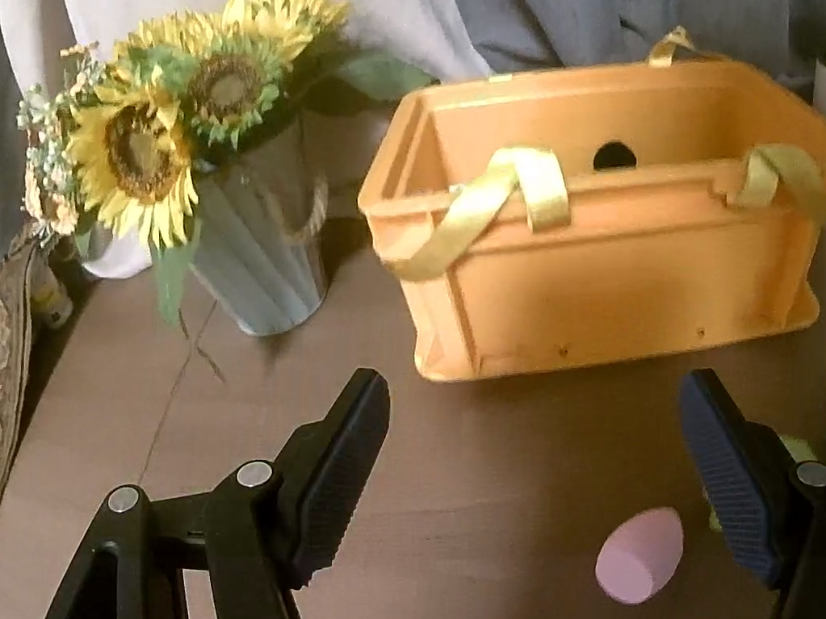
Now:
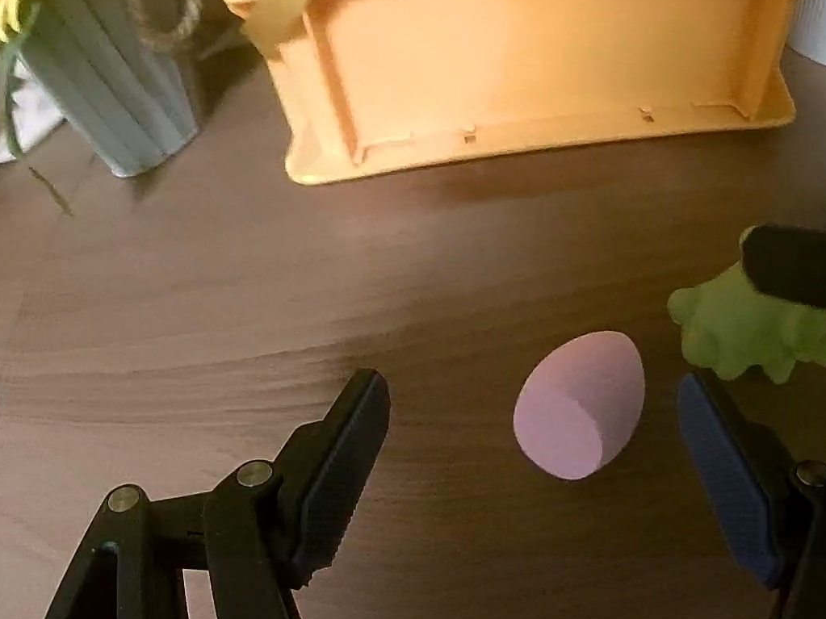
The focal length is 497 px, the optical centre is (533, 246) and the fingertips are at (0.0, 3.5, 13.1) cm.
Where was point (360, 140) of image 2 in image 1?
[478, 351]
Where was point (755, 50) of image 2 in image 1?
[785, 276]
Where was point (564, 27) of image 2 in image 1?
[638, 277]
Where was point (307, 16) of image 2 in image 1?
[445, 271]
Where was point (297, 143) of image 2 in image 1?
[424, 344]
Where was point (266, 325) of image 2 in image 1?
[403, 490]
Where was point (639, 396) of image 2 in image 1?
[679, 548]
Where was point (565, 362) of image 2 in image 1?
[632, 528]
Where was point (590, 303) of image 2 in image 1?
[651, 485]
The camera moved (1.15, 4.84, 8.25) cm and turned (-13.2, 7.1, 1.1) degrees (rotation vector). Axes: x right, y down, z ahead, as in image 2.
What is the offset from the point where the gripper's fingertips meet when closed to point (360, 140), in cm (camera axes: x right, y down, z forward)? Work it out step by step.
Match in image 1: (478, 351)
Lens distortion: too large to triangulate
Depth by eye: about 23.7 cm
Right of the camera: about -8.8 cm
Down from the camera: about -5.3 cm
Offset = (right, down, depth) - fingertips = (-8.8, -5.3, 23.7) - (0.0, 3.5, 13.1) = (-8.8, -8.8, 10.6) cm
If I closed now, would that point be between the fingertips? no
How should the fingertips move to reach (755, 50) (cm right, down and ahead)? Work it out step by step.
Match in image 1: (785, 276)
Lens distortion: too large to triangulate
Depth by eye: about 22.7 cm
Right of the camera: about 11.6 cm
Down from the camera: about -10.3 cm
Offset = (right, down, depth) - fingertips = (11.6, -10.3, 22.7) - (0.0, 3.5, 13.1) = (11.6, -13.8, 9.6) cm
If I closed now, would that point be between the fingertips? no
